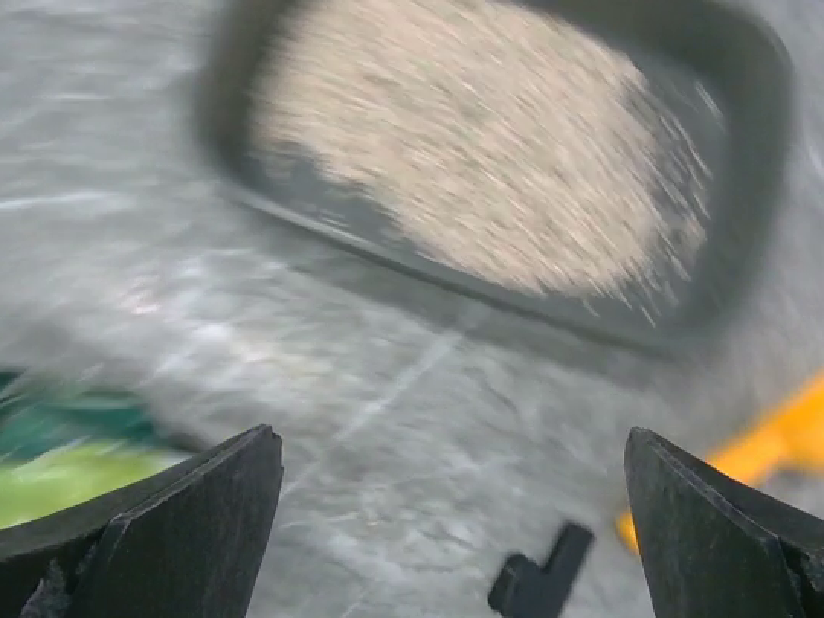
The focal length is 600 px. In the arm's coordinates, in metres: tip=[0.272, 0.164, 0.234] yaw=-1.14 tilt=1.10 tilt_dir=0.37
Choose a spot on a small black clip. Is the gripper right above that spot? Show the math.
Small black clip: pixel (530, 594)
Where the gripper would land: (420, 471)
Error right in the image: about 0.065 m
Error up in the image: about -0.070 m
Image right, in the arm's axes = (cos(yaw), sin(yaw)) = (cos(-1.14), sin(-1.14)) = (0.418, -0.909)
Image up, in the arm's axes = (-sin(yaw), cos(yaw)) = (0.909, 0.418)
Move = error right * image right + error up * image up = 0.065 * (0.418, -0.909) + (-0.070) * (0.909, 0.418) = (-0.036, -0.088) m
Goal = tip + move = (0.272, 0.164) + (-0.036, -0.088) = (0.236, 0.076) m
Length of the move = sqrt((-0.036)^2 + (-0.088)^2) = 0.095 m
Lined up (within 0.02 m)? 0.095 >= 0.02, so no
